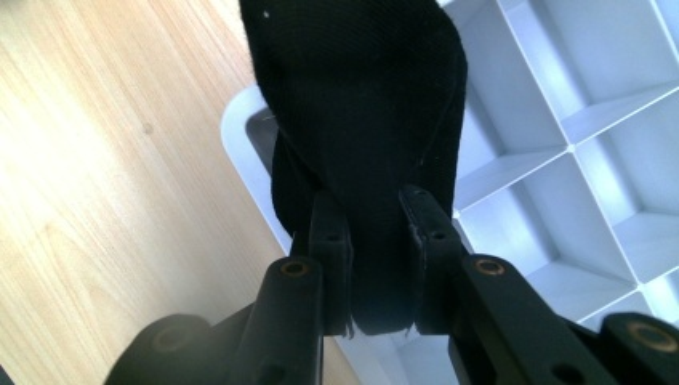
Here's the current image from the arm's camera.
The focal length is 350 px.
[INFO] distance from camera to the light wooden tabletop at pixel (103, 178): 0.201 m
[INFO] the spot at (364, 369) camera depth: 0.130 m
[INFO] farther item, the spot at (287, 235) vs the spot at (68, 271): The spot at (68, 271)
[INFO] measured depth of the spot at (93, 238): 0.203 m
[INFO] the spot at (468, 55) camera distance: 0.188 m
